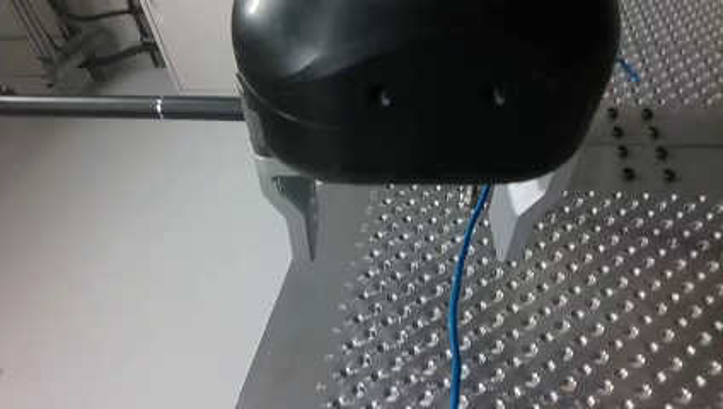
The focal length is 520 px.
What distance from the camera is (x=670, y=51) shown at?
562 mm

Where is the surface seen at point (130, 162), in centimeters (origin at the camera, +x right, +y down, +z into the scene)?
(-81.0, -18.3, 179.3)

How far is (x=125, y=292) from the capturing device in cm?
137.8

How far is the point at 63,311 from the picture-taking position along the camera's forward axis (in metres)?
1.35

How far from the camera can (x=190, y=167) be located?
5.680ft

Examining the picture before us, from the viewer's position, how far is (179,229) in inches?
60.10

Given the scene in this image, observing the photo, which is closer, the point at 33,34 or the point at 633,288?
the point at 633,288

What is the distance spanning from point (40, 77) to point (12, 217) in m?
0.73

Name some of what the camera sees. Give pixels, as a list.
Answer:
- blue cable [456,299]

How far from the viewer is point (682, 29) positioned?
1.951 ft

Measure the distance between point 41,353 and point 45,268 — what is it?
30.2 centimetres

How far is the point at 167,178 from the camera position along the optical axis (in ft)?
5.62

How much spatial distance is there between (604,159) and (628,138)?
0.04 m

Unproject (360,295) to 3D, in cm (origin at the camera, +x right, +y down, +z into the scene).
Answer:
(-0.4, 5.6, 36.7)

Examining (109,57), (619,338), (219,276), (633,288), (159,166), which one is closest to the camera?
(619,338)

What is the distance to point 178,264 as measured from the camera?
4.693 ft

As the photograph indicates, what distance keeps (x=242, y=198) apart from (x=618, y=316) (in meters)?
1.38

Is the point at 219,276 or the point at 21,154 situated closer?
the point at 219,276
